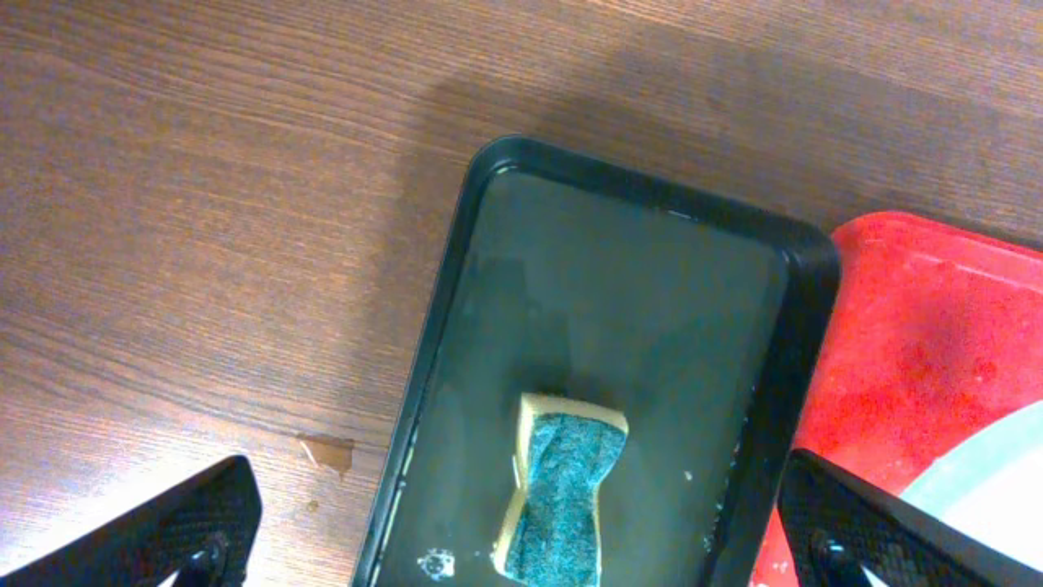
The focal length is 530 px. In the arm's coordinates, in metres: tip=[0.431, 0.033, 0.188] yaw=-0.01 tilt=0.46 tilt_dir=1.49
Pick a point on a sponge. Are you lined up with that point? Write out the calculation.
Sponge: at (571, 431)
Going straight down, the gripper lands at: (509, 356)
Offset right in the picture ≈ 0.031 m
Offset up in the picture ≈ -0.034 m
Picture right, in the arm's axes = (cos(yaw), sin(yaw)) = (cos(-0.01), sin(-0.01)) = (1.000, -0.010)
Picture up, in the arm's axes = (-sin(yaw), cos(yaw)) = (0.010, 1.000)
Move = offset right × picture right + offset up × picture up = 0.031 × (1.000, -0.010) + (-0.034) × (0.010, 1.000) = (0.031, -0.034) m
Goal = tip + move = (0.431, 0.033) + (0.031, -0.034) = (0.462, -0.001) m
Distance to move = √(0.031² + (-0.034)²) = 0.046 m
Lined up (within 0.02 m)? 0.046 ≥ 0.02, so no
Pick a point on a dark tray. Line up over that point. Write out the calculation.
Dark tray: at (668, 333)
Going straight down, the gripper lands at: (509, 356)
Offset right in the picture ≈ 0.088 m
Offset up in the picture ≈ 0.014 m
Picture right, in the arm's axes = (cos(yaw), sin(yaw)) = (cos(-0.01), sin(-0.01)) = (1.000, -0.010)
Picture up, in the arm's axes = (-sin(yaw), cos(yaw)) = (0.010, 1.000)
Move = offset right × picture right + offset up × picture up = 0.088 × (1.000, -0.010) + 0.014 × (0.010, 1.000) = (0.088, 0.013) m
Goal = tip + move = (0.431, 0.033) + (0.088, 0.013) = (0.519, 0.046) m
Distance to move = √(0.088² + 0.013²) = 0.089 m
Lined up already (within 0.02 m)? 0.089 ≥ 0.02, so no
